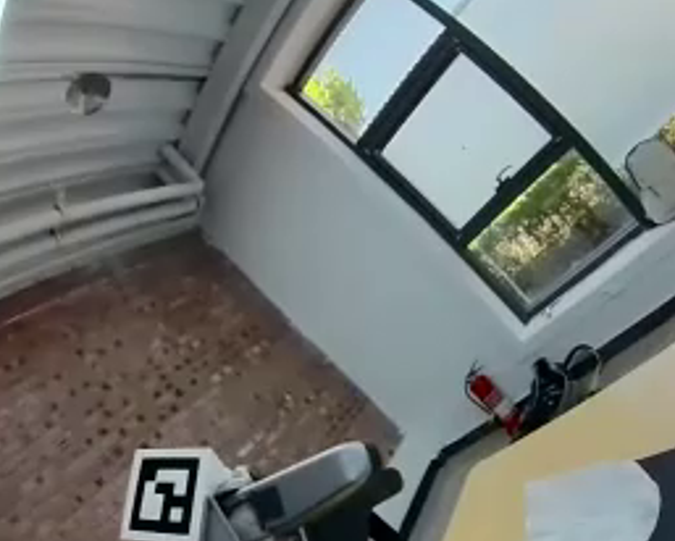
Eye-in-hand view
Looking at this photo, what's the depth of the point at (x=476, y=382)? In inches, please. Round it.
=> 82
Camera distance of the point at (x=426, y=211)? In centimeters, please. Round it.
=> 236
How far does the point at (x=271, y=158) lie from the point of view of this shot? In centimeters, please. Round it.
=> 249
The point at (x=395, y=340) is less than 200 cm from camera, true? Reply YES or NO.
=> NO
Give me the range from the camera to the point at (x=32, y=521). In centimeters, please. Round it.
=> 114
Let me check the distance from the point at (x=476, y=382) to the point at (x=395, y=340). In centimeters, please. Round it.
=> 58
